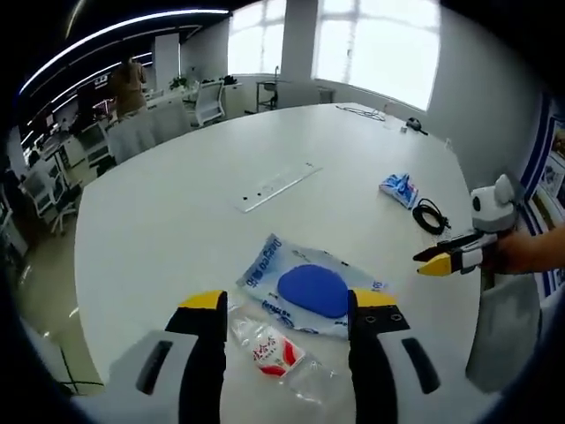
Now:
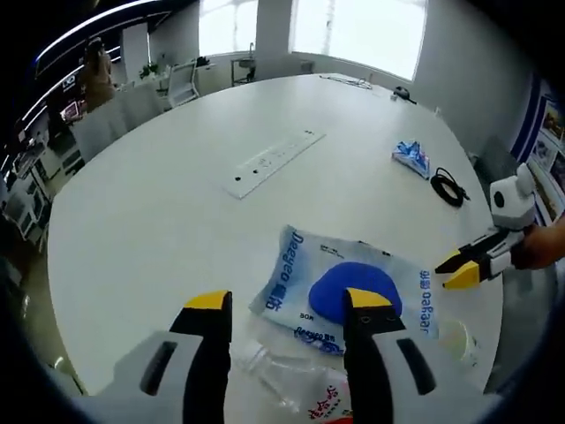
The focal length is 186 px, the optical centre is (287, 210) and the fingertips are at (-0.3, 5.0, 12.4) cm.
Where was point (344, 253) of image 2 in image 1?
[311, 258]
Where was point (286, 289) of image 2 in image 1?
[262, 274]
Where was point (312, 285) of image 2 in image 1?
[281, 276]
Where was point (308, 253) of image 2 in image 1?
[283, 254]
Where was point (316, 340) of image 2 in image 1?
[276, 313]
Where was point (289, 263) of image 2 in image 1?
[267, 258]
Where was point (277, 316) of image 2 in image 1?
[252, 291]
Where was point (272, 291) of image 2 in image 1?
[252, 274]
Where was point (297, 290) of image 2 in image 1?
[270, 276]
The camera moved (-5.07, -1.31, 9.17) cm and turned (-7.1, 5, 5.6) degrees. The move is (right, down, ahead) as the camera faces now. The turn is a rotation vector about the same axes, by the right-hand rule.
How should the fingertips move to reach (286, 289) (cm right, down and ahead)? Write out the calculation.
Match in image 1: (262, 274)
Lens distortion: small
Without the rotation = (262, 274) rotated by (7.1, -5, -5.6) degrees = (252, 253)
Disparity in y = 253 - 289 = -36 px
Pixels from centre = 253 - 210 = 43 px
Depth = (focal length * move down - pixels from centre * move ahead) / disparity = (186 * (-1.31) - 43 * 9.17) / (-36) = (-243.66 - 394.31) / (-36) = -637.97 / (-36) = 17.7 cm
Right of the camera ~ -0.1 cm
Down from the camera ~ 8.0 cm
From the fingertips = (right, down, depth) - fingertips = (-0.1, 8.0, 17.7) - (-0.3, 5.0, 12.4) = (0.2, 3.0, 5.3) cm
Between the fingers? no
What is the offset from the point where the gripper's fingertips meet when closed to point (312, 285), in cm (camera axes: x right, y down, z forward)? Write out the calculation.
Match in image 1: (281, 276)
Lens distortion: small
Without the rotation = (281, 276) rotated by (7.1, -5, -5.6) degrees = (270, 252)
Disparity in x = 270 - 312 = -42 px
Pixels from centre = 270 - 287 = -17 px
Depth = (focal length * move right - pixels from centre * move ahead) / disparity = (186 * (-5.07) - (-17) * 9.17) / (-42) = (-943.02 - (-155.89)) / (-42) = -787.13 / (-42) = 18.7 cm
Right of the camera ~ 2.7 cm
Down from the camera ~ 8.1 cm
From the fingertips = (right, down, depth) - fingertips = (2.7, 8.1, 18.7) - (-0.3, 5.0, 12.4) = (3.0, 3.1, 6.3) cm
Between the fingers? no
